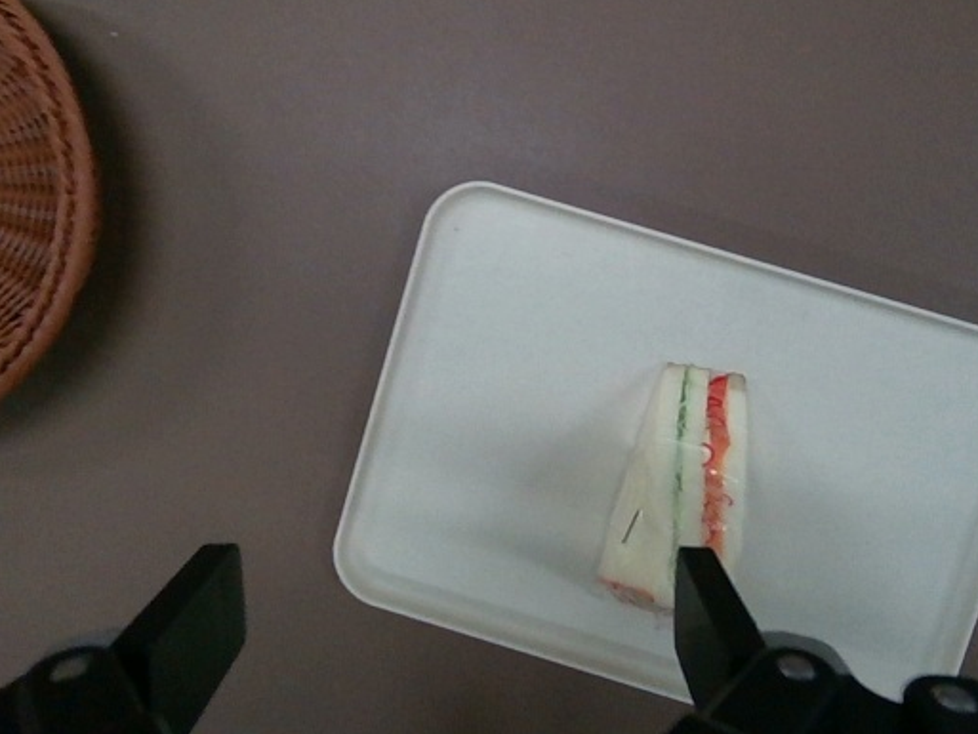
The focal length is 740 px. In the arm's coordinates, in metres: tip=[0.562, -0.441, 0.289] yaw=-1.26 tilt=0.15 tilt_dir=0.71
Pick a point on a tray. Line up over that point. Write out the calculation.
Tray: pixel (898, 414)
Where the gripper would land: (525, 393)
Error right in the image ≈ 0.219 m
Error up in the image ≈ -0.014 m
Image right, in the arm's axes = (cos(yaw), sin(yaw)) = (cos(-1.26), sin(-1.26)) = (0.306, -0.952)
Image up, in the arm's axes = (-sin(yaw), cos(yaw)) = (0.952, 0.306)
Move = error right · image right + error up · image up = 0.219 · (0.306, -0.952) + (-0.014) · (0.952, 0.306) = (0.054, -0.213) m
Target = tip + move = (0.562, -0.441) + (0.054, -0.213) = (0.616, -0.654) m
Length of the move = √(0.054² + (-0.213)²) = 0.220 m
Lined up before the move (within 0.02 m)? 0.220 ≥ 0.02, so no
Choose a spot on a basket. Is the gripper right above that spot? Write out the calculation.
Basket: pixel (0, 170)
Where the gripper would land: (525, 393)
Error right in the image ≈ -0.315 m
Error up in the image ≈ 0.139 m
Image right, in the arm's axes = (cos(yaw), sin(yaw)) = (cos(-1.26), sin(-1.26)) = (0.306, -0.952)
Image up, in the arm's axes = (-sin(yaw), cos(yaw)) = (0.952, 0.306)
Move = error right · image right + error up · image up = -0.315 · (0.306, -0.952) + 0.139 · (0.952, 0.306) = (0.036, 0.342) m
Target = tip + move = (0.562, -0.441) + (0.036, 0.342) = (0.598, -0.099) m
Length of the move = √(0.036² + 0.342²) = 0.344 m
Lined up (within 0.02 m)? 0.344 ≥ 0.02, so no
